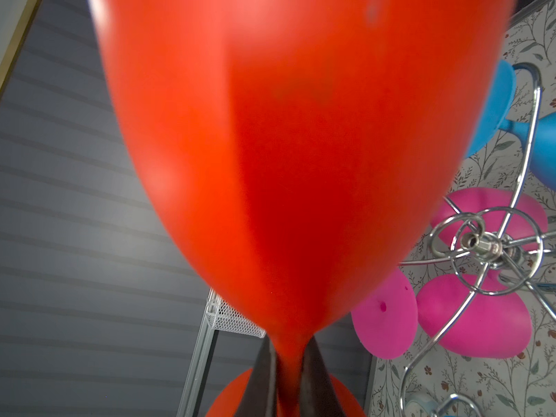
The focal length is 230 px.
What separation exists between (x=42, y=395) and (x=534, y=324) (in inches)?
34.45

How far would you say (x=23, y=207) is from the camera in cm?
47.0

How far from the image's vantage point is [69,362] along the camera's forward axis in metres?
0.481

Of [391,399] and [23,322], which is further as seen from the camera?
[391,399]

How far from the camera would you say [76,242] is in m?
0.490

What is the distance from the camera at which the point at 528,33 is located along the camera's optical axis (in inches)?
17.75

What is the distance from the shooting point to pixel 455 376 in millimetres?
432

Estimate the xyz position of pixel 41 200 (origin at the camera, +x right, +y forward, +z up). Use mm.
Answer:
(-458, 477, 15)

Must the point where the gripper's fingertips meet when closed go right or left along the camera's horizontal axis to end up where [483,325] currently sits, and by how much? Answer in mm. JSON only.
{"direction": "right", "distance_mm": 196}

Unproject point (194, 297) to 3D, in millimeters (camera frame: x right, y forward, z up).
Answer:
(-189, 548, -192)

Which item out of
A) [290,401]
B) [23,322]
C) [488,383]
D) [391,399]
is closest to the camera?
[290,401]

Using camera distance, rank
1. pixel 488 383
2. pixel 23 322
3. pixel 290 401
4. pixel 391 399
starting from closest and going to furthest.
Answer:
pixel 290 401
pixel 488 383
pixel 23 322
pixel 391 399

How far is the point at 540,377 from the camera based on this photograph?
0.324 metres

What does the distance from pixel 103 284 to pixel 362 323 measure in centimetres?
52.6

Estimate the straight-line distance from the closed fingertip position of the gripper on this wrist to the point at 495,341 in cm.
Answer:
25.7

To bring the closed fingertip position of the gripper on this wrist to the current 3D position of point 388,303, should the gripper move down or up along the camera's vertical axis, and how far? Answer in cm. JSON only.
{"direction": "down", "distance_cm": 2.5}

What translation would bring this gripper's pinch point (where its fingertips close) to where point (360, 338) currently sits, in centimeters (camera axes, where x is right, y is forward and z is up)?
(7.3, 11.9, -6.1)

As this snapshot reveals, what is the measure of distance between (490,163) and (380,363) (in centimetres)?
51.8

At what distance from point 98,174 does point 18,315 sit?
0.928 ft

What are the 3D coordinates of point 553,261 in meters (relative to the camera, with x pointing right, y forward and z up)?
(0.425, 0.339, -0.076)

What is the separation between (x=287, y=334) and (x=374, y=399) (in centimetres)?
72.4

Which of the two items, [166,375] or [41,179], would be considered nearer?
[41,179]

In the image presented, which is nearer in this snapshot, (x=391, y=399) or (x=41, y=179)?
(x=41, y=179)

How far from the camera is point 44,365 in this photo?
0.471 meters

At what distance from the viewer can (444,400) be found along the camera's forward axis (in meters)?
0.436

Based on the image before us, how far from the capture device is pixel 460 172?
20.35 inches

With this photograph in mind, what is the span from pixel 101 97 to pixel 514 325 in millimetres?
751
